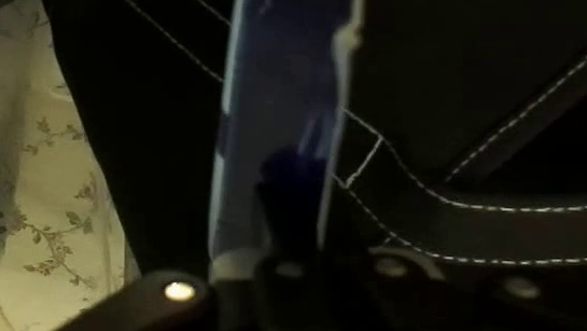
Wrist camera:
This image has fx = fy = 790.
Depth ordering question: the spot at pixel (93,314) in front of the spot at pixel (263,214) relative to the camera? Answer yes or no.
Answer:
yes
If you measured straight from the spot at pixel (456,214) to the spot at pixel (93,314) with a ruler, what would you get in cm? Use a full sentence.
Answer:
A string stretched from the spot at pixel (456,214) to the spot at pixel (93,314) would measure 21.0 centimetres.
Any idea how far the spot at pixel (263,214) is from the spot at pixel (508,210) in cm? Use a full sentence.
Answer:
Measured in 3D, the distance from the spot at pixel (263,214) to the spot at pixel (508,210) is 17.5 centimetres.
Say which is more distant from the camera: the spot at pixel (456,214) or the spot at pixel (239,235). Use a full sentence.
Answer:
In terms of distance to the camera, between the spot at pixel (456,214) and the spot at pixel (239,235) the larger belongs to the spot at pixel (456,214).
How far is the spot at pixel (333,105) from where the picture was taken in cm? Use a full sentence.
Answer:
The spot at pixel (333,105) is at a depth of 13.0 centimetres.
